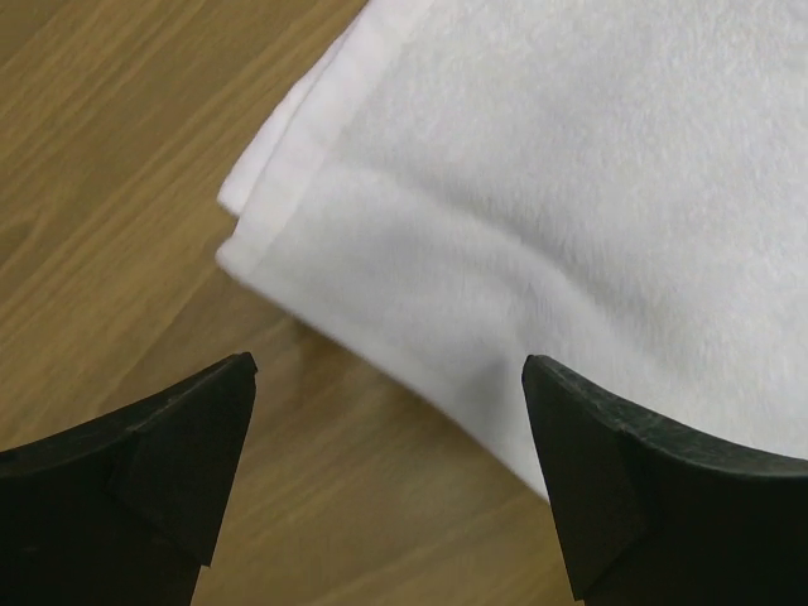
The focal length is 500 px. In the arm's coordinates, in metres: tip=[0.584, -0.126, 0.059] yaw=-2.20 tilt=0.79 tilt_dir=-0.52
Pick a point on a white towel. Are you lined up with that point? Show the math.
White towel: pixel (493, 183)
Where the gripper would land if lowered straight down: (401, 345)
Offset right in the picture ≈ 0.032 m
Offset up in the picture ≈ 0.055 m
Picture right, in the arm's axes = (cos(yaw), sin(yaw)) = (cos(-2.20), sin(-2.20)) = (-0.589, -0.808)
Picture up, in the arm's axes = (-sin(yaw), cos(yaw)) = (0.808, -0.589)
Move = offset right * picture right + offset up * picture up = 0.032 * (-0.589, -0.808) + 0.055 * (0.808, -0.589) = (0.026, -0.058) m
Goal = tip + move = (0.584, -0.126) + (0.026, -0.058) = (0.610, -0.184) m
Length of the move = sqrt(0.026^2 + (-0.058)^2) = 0.064 m
Lined up (within 0.02 m)? 0.064 >= 0.02, so no
